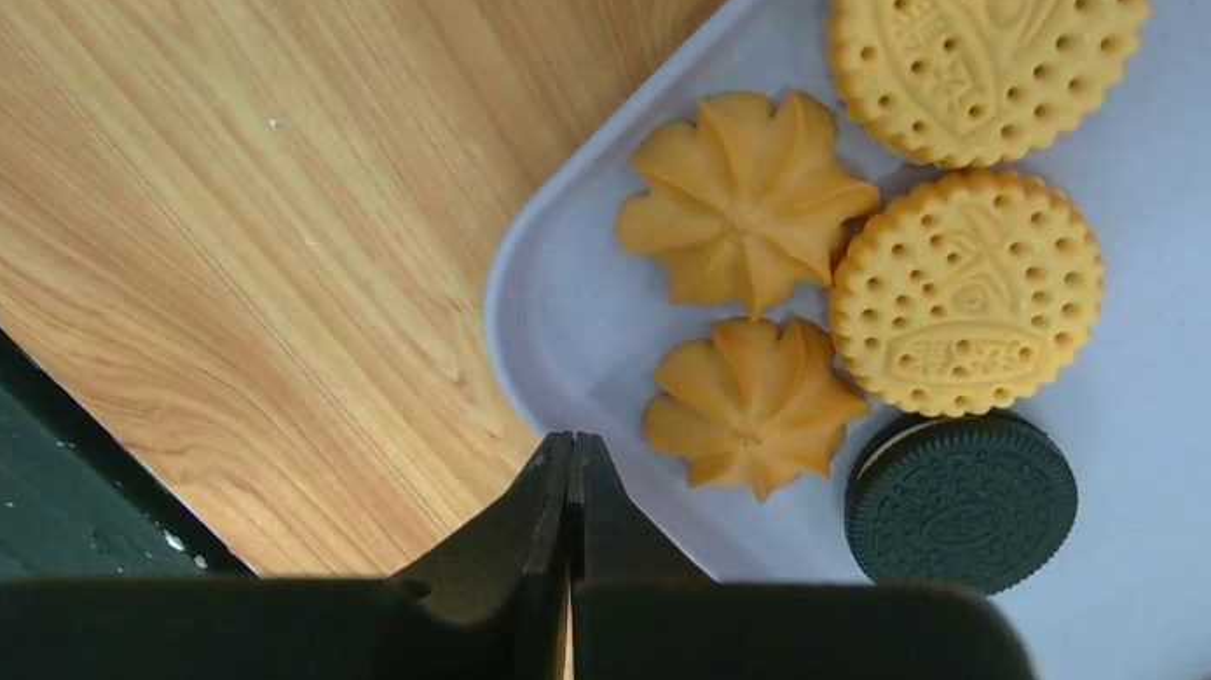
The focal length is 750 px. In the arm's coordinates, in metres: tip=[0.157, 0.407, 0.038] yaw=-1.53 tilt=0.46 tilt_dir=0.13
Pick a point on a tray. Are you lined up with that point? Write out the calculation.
Tray: pixel (1190, 588)
Spot straight below the gripper: (581, 411)
Offset right in the image ≈ 0.145 m
Offset up in the image ≈ -0.046 m
Image right, in the arm's axes = (cos(yaw), sin(yaw)) = (cos(-1.53), sin(-1.53)) = (0.041, -0.999)
Image up, in the arm's axes = (-sin(yaw), cos(yaw)) = (0.999, 0.041)
Move = offset right × image right + offset up × image up = 0.145 × (0.041, -0.999) + (-0.046) × (0.999, 0.041) = (-0.040, -0.147) m
New position = tip + move = (0.157, 0.407) + (-0.040, -0.147) = (0.117, 0.260) m
Distance to move = √((-0.040)² + (-0.147)²) = 0.152 m
Lined up (within 0.02 m)? 0.152 ≥ 0.02, so no
